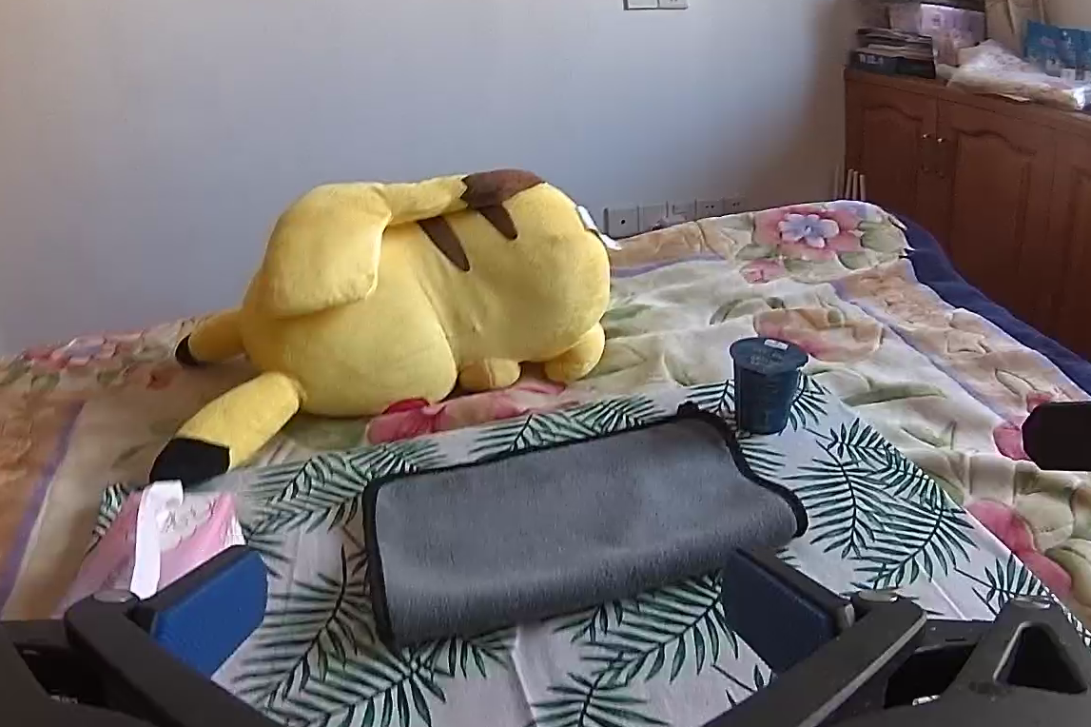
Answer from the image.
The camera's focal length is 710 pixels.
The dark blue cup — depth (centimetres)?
Approx. 53 centimetres.
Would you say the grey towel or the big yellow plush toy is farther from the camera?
The big yellow plush toy.
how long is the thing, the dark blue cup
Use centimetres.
Approx. 8 centimetres.
